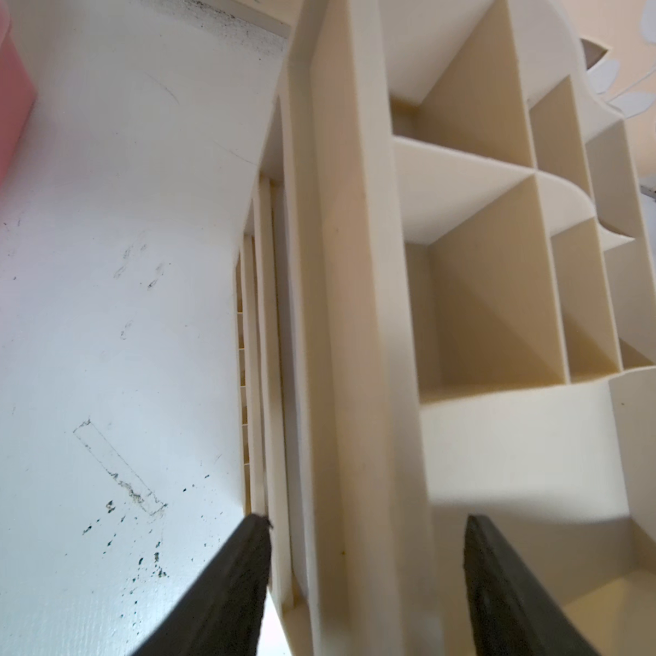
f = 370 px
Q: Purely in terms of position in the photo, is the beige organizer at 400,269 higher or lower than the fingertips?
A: Higher
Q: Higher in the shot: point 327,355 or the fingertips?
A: Point 327,355
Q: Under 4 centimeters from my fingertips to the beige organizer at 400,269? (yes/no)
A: No
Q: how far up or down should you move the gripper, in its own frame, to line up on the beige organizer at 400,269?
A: Up 6.2 centimeters
